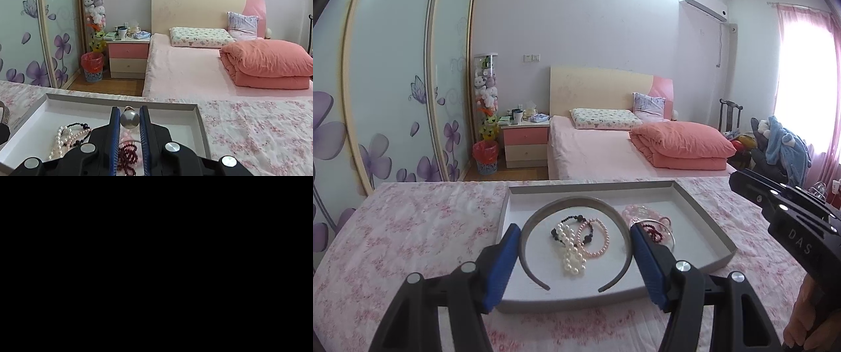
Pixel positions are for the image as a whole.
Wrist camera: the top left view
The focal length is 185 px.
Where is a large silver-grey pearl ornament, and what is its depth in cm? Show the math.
Location: (129, 120)
Opposite edges: (124, 127), (135, 110)
Size in pixels = √((135 − 124)² + (127 − 110)²) = 20 px
Actual size ≈ 1.3 cm
Depth = focal length × actual size ÷ size in pixels = 185 × 1.3 ÷ 20 = 12.0 cm
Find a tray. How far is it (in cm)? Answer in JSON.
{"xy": [202, 128], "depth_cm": 27.3}
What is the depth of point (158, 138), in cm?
8.8
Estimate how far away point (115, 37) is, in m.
2.013
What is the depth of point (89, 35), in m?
2.216
